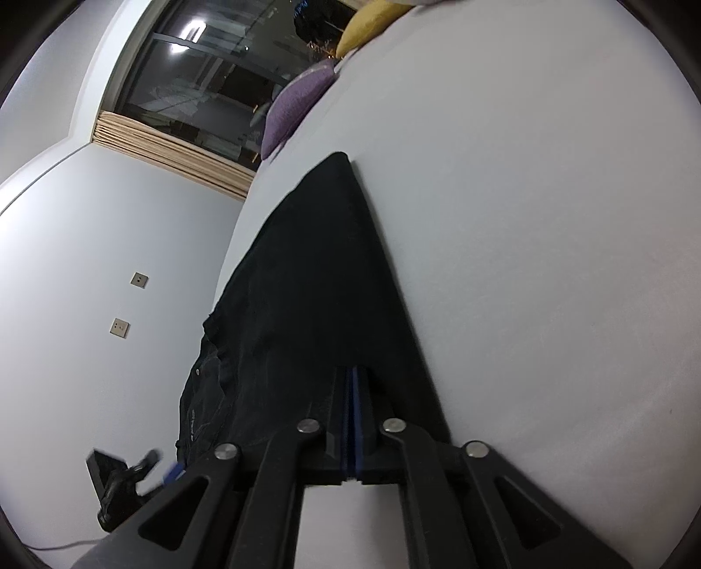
**Report the depth value at the spot at (241, 149). Reply in plain English.**
Looking through the camera, the spot at (241, 149) is about 2.47 m away.

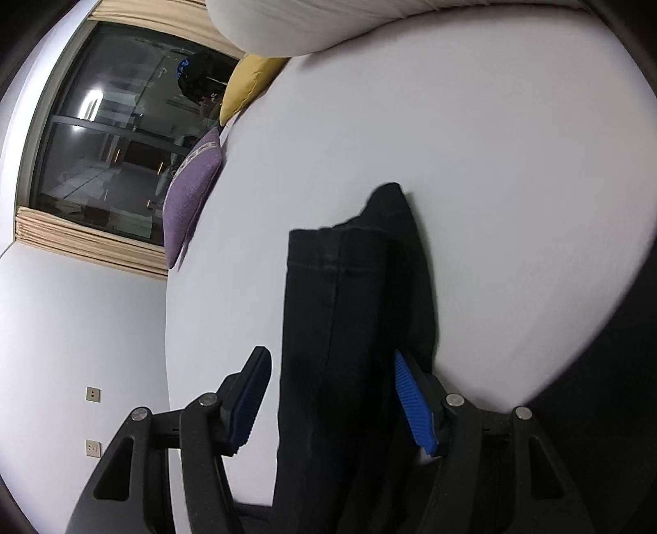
**Report the depth value at the spot at (210, 417). Reply in plain English.**
Looking through the camera, the spot at (210, 417) is about 0.07 m away.

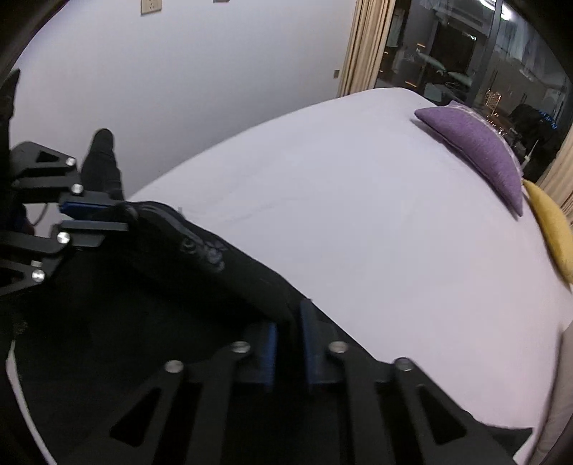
**Report the depth value at the spot at (392, 202). Reply in plain English.**
Looking through the camera, the spot at (392, 202) is about 0.25 m away.

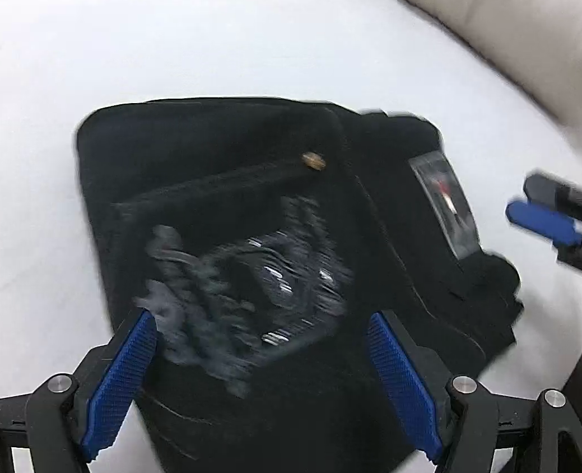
**Report the depth value at the spot at (114, 414). Reply in plain English.**
Looking through the camera, the spot at (114, 414) is about 0.07 m away.

